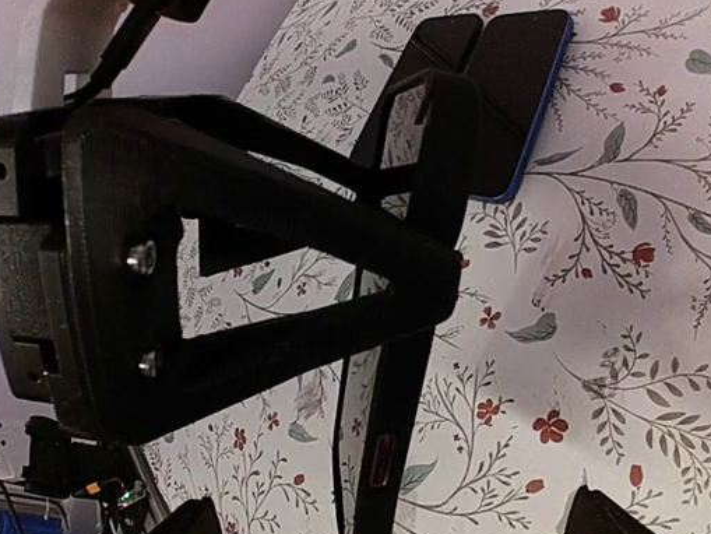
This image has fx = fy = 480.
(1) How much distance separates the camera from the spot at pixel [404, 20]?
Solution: Around 40.6cm.
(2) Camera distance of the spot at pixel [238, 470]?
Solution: Around 35.3cm.
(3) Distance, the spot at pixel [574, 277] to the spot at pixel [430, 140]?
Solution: Around 16.0cm.
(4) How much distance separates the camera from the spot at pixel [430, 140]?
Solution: Around 9.3cm.
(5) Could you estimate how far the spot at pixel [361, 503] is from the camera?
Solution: Around 11.7cm.
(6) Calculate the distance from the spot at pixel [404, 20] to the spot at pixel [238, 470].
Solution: Around 42.1cm.
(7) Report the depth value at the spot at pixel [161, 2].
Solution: Around 10.2cm.
